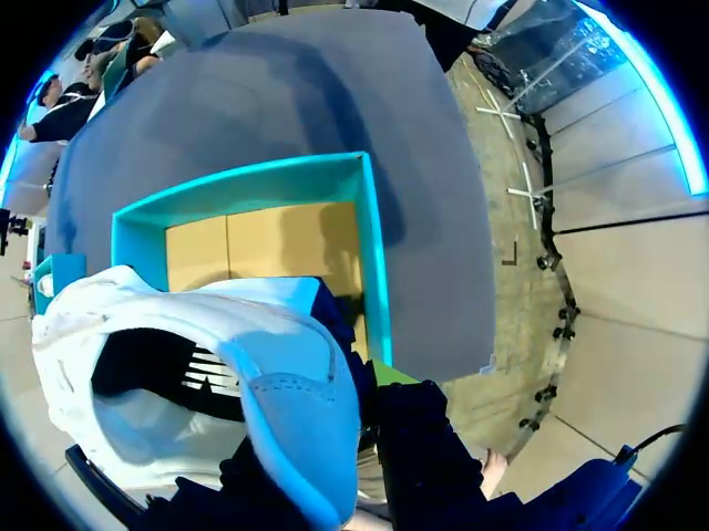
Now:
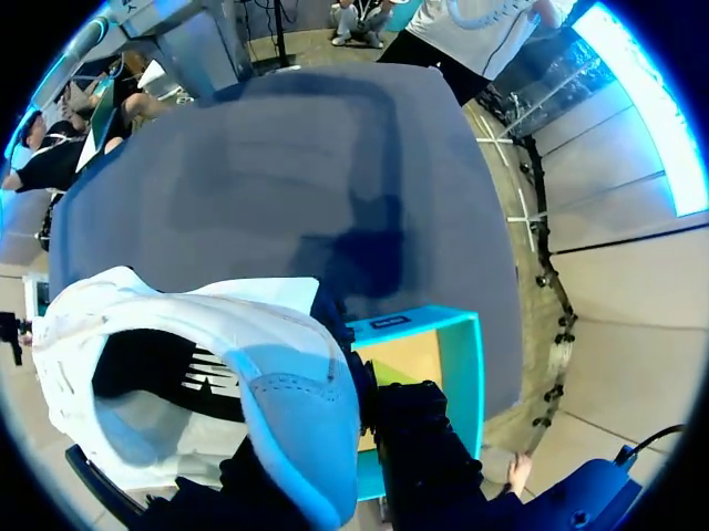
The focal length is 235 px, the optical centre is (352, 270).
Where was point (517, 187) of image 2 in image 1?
[522, 161]
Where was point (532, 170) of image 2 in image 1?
[539, 148]
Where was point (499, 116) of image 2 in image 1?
[507, 92]
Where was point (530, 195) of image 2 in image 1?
[535, 170]
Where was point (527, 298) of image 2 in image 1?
[526, 279]
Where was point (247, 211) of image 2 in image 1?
[197, 117]
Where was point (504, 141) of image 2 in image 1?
[511, 115]
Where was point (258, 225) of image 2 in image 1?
[202, 125]
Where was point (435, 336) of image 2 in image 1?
[354, 231]
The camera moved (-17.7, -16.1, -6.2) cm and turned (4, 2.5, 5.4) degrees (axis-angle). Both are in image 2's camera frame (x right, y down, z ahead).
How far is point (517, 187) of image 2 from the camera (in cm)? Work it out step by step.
Match in image 1: (522, 161)
Lens distortion: too large to triangulate
Depth by eye ≈ 134.9 cm
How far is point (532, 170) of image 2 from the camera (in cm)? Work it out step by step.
Match in image 1: (539, 148)
Lens distortion: too large to triangulate
Depth by eye ≈ 138.1 cm
